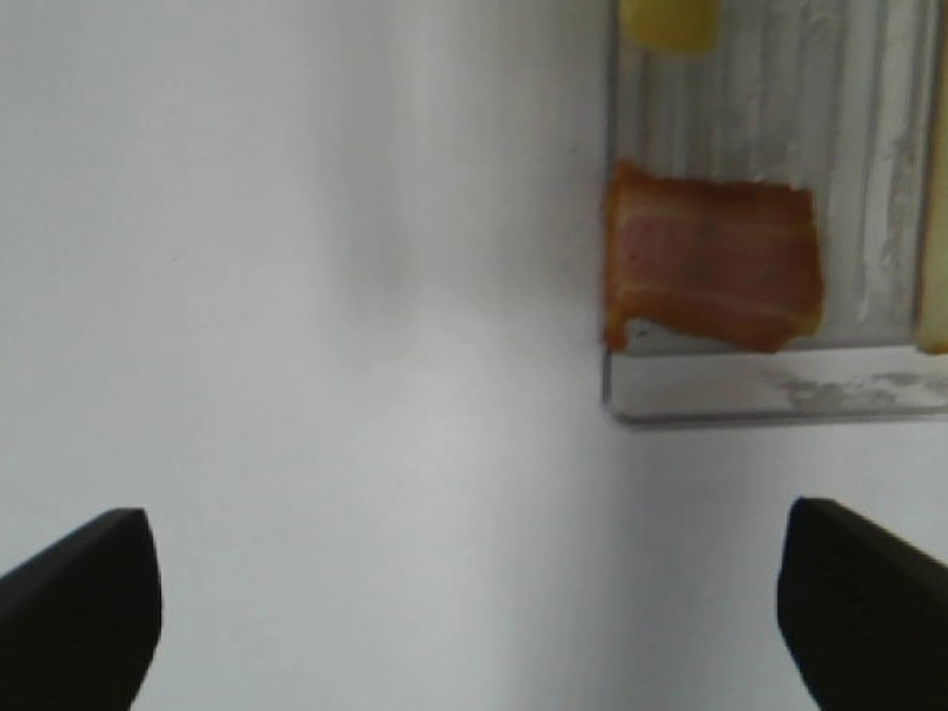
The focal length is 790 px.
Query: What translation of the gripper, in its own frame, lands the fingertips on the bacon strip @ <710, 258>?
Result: 7.5 cm to the right / 1.3 cm up / 13.3 cm forward
